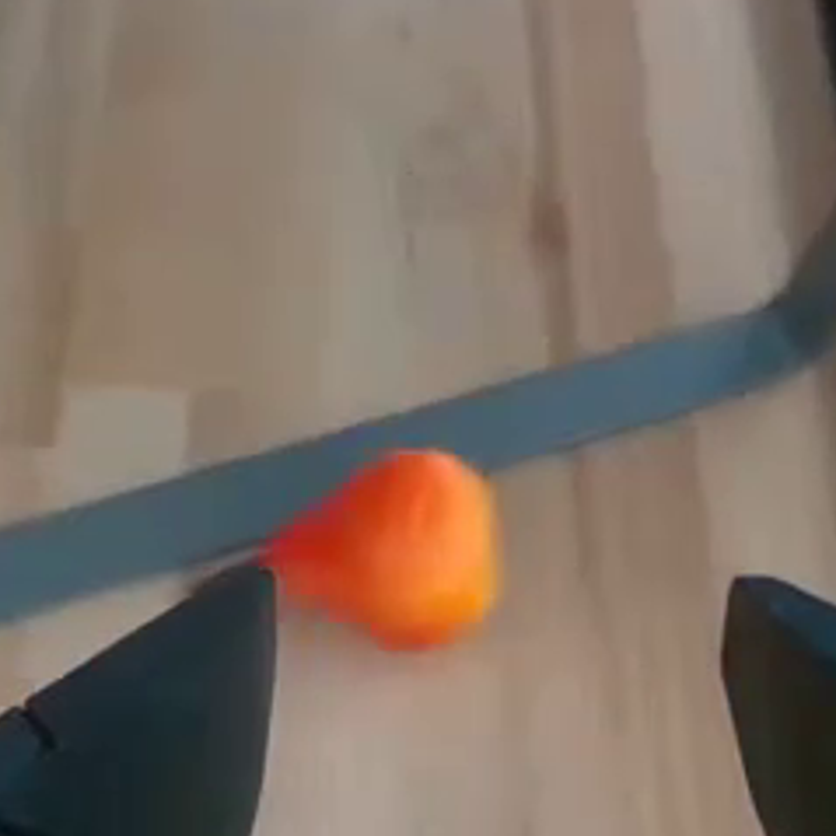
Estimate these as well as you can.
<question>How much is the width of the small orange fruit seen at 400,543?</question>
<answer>3 cm</answer>
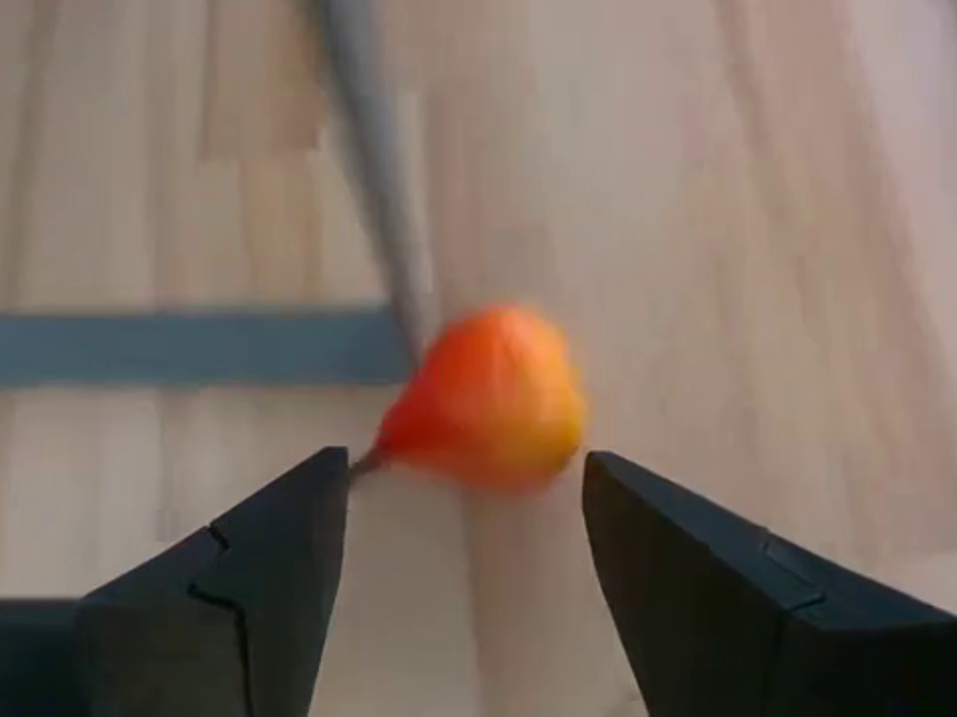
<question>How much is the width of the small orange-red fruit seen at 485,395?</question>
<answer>3 cm</answer>
